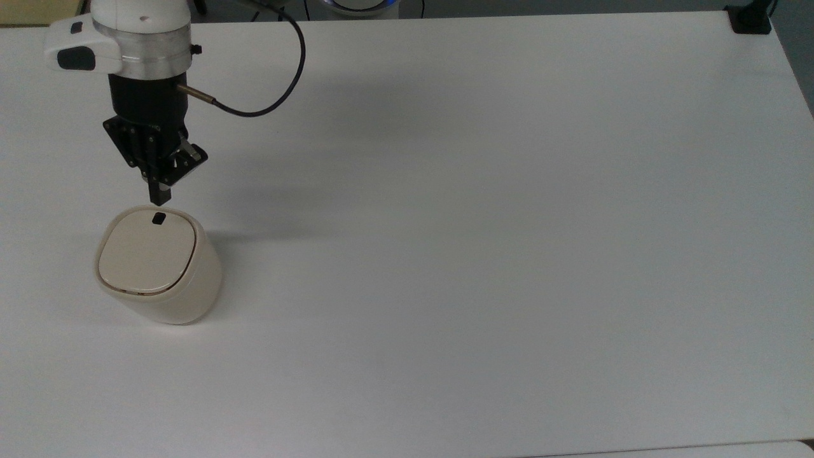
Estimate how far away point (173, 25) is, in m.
0.525
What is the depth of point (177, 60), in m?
0.550
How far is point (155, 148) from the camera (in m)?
0.611
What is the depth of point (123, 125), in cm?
62.7
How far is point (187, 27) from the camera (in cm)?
54.6
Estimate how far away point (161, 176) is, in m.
0.649
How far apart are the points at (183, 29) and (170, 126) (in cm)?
10.6
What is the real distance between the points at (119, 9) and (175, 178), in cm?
19.3
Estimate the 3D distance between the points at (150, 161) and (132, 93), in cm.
9.5
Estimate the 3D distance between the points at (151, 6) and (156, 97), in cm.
9.3
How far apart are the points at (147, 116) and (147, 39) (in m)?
0.085
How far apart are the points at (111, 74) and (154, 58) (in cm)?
6.1
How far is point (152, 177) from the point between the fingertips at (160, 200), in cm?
4.5
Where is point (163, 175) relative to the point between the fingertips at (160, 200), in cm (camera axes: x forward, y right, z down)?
-3.8, 2.0, -2.6
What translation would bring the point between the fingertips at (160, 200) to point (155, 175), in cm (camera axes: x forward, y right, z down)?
-4.1, 1.2, -2.5
